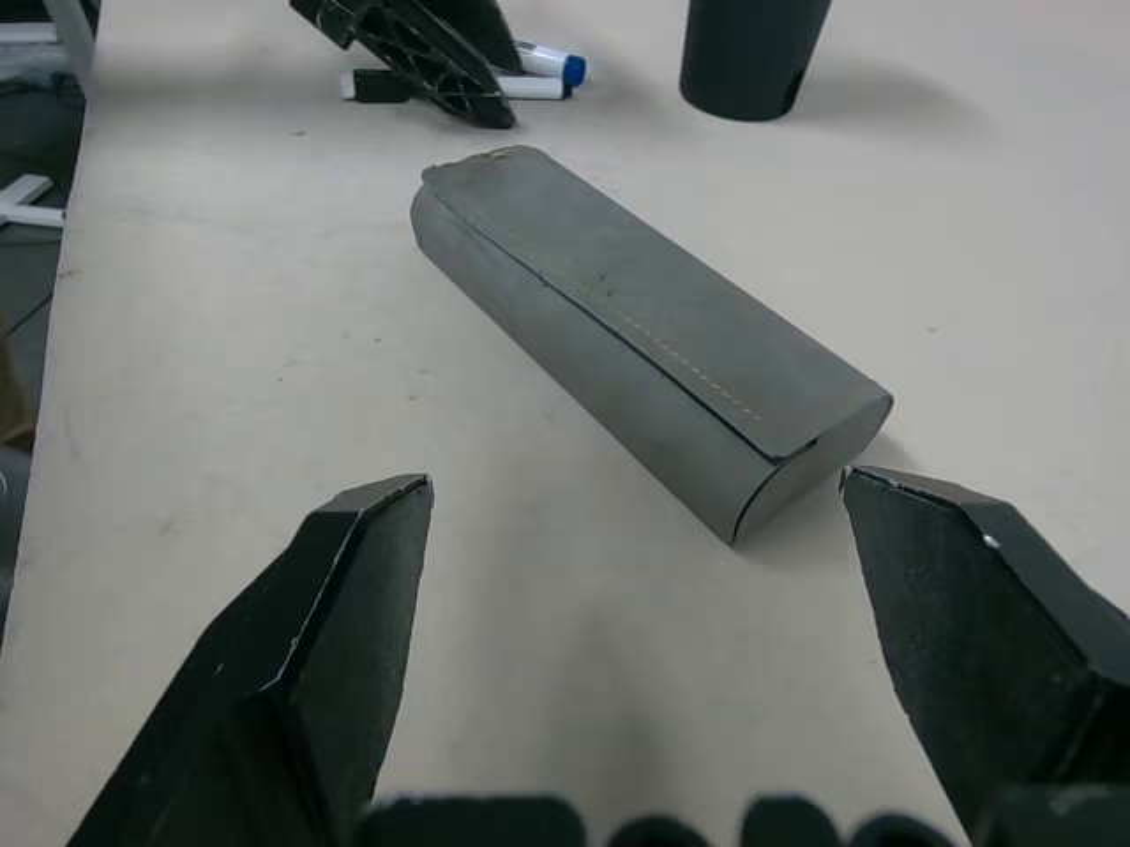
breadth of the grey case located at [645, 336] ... 2.0 inches
